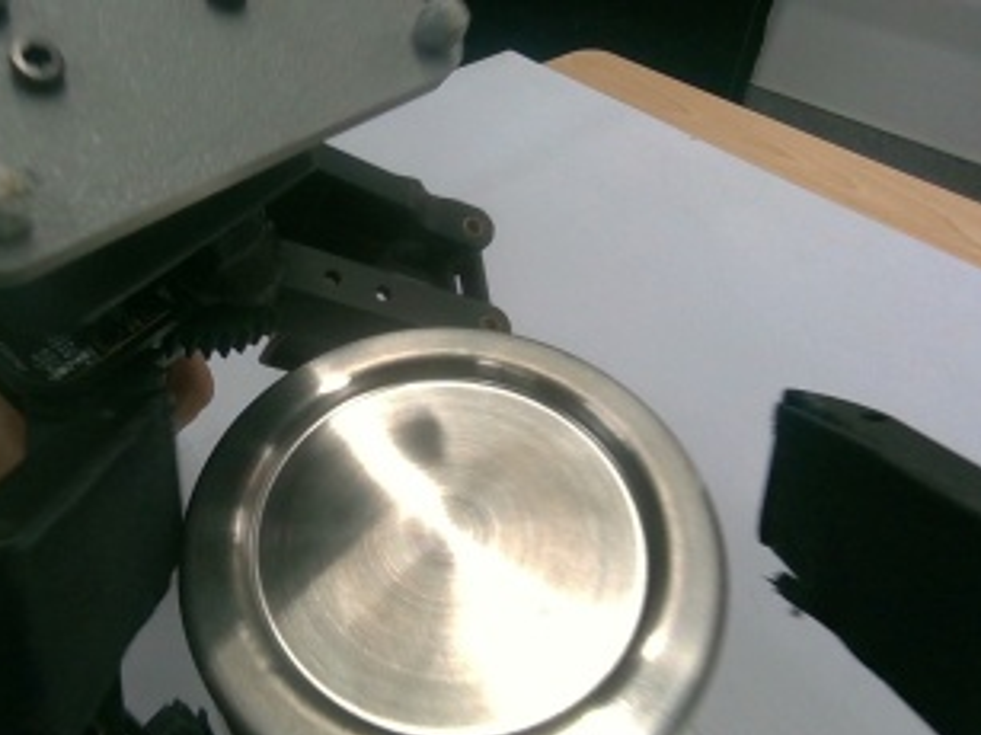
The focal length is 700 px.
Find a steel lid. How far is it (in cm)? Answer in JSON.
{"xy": [452, 589], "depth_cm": 9.4}
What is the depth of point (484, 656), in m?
0.09
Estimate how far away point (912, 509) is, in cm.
8.6
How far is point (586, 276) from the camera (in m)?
0.39
